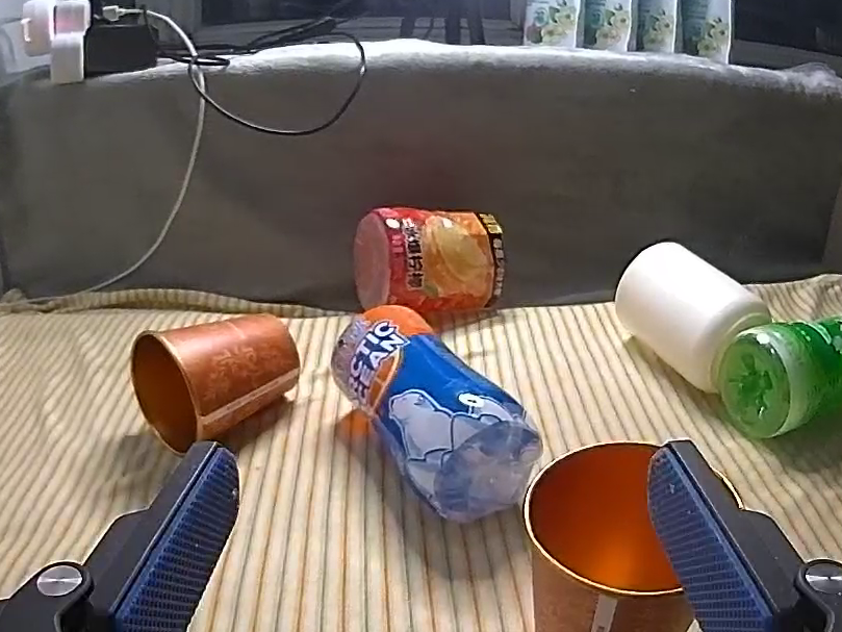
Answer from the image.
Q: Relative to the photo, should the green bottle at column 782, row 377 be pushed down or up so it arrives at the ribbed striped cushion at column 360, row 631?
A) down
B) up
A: A) down
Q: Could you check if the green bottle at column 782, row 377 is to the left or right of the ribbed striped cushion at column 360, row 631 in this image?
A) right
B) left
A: A) right
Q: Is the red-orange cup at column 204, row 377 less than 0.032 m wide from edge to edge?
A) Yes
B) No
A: B) No
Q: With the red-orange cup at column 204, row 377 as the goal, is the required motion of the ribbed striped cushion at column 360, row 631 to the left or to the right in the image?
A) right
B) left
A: B) left
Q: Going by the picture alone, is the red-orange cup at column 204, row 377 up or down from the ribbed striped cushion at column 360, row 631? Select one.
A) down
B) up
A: B) up
